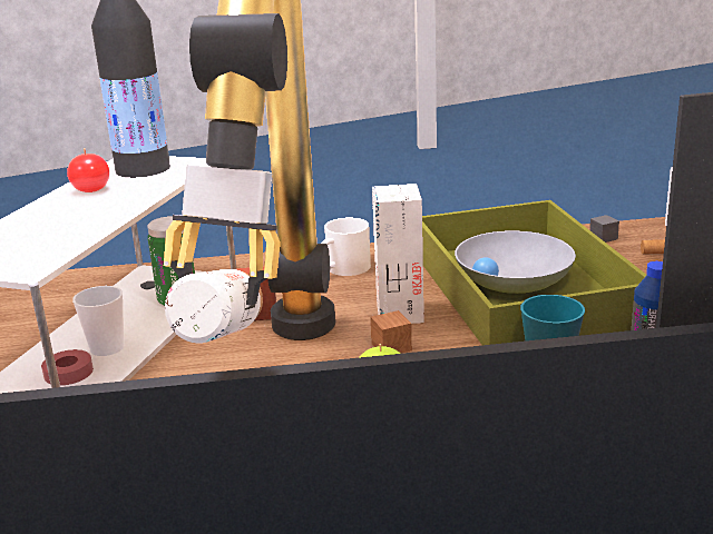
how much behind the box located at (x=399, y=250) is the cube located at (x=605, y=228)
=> Approximately 0.29 m
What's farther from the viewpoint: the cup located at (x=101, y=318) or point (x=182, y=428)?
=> The cup located at (x=101, y=318)
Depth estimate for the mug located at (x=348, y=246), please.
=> Approximately 1.54 m
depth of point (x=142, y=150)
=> Approximately 1.40 m
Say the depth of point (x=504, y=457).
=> Approximately 1.04 m
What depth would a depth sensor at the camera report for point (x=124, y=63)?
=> Approximately 1.34 m
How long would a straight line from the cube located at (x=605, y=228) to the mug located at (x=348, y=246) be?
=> Approximately 0.48 m
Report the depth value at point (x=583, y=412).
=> Approximately 1.03 m
